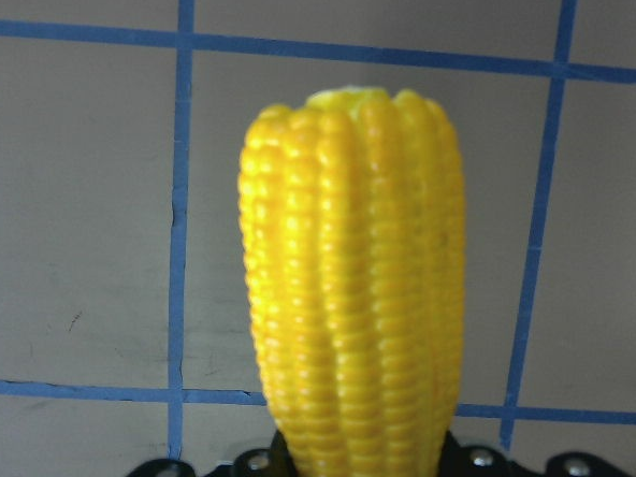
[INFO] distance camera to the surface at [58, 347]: 13.5 inches
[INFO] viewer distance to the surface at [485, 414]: 14.2 inches
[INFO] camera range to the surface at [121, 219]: 13.0 inches
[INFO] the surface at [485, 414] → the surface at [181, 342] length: 8.8 inches
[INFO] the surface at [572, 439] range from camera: 14.4 inches
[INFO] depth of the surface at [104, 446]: 14.1 inches
